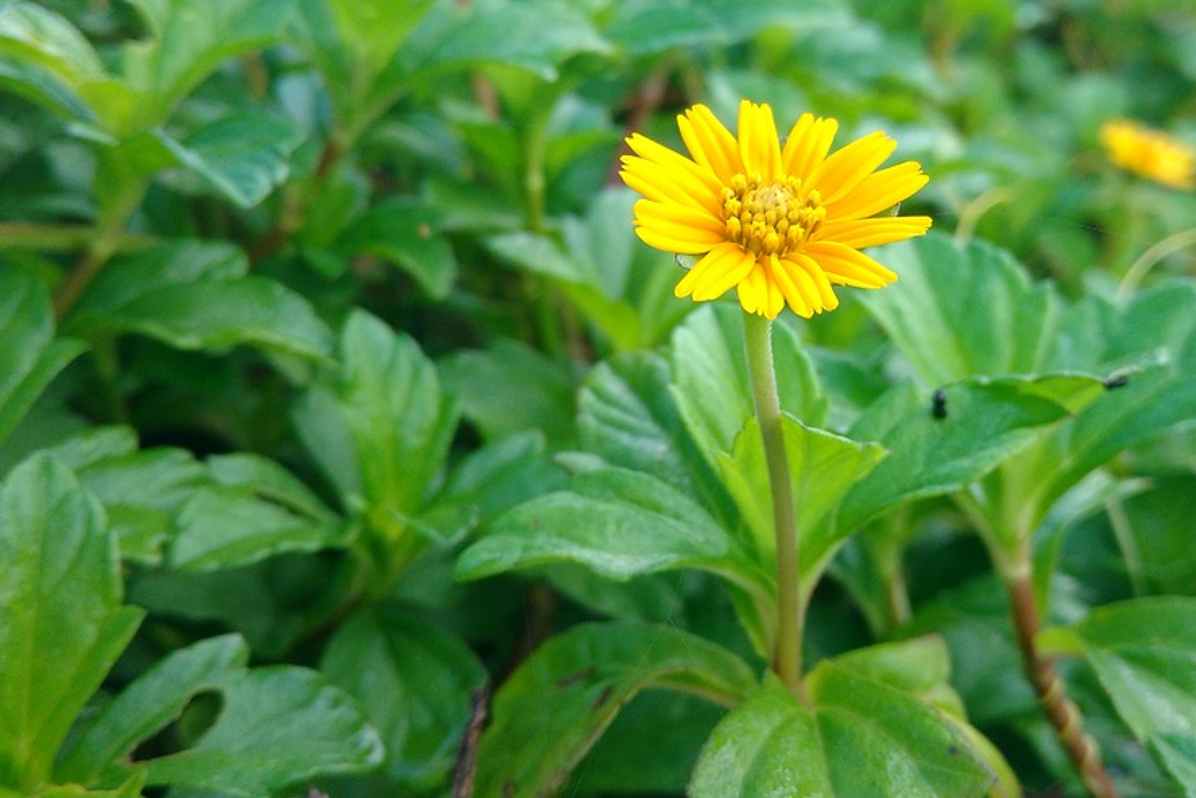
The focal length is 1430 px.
### Measure the width of the green stem at (779, 510) from the image. In centimeters, please.
0.2

### how long the green stem at (779, 510) in real life
In centimeters, please.
3.2

### What's the depth of the brown branch at (1073, 729) in this frame? In centimeters, please.
15.2

### dist the green stem at (779, 510) to the green leaf at (31, 620)? In centimeters, please.
6.7

